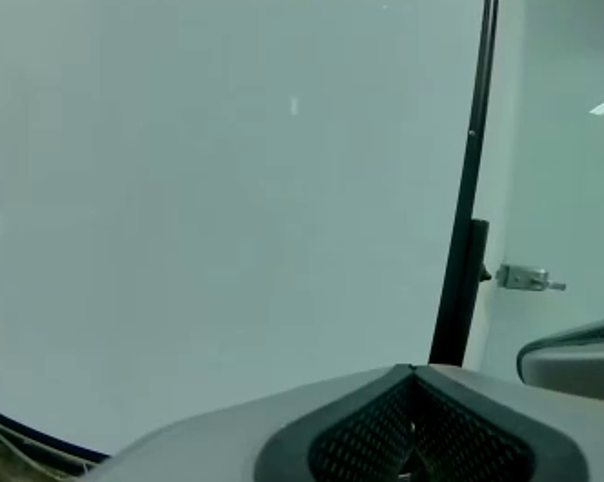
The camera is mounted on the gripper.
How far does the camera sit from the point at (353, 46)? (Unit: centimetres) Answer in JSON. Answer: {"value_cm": 22.6}
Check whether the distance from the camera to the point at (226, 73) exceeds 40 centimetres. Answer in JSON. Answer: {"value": false}
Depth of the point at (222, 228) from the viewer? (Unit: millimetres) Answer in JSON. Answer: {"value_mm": 251}
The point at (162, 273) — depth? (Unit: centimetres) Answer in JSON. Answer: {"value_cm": 25.6}
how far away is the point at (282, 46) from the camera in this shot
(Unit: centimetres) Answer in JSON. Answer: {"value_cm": 22.8}
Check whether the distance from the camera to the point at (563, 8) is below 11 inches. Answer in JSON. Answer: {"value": false}
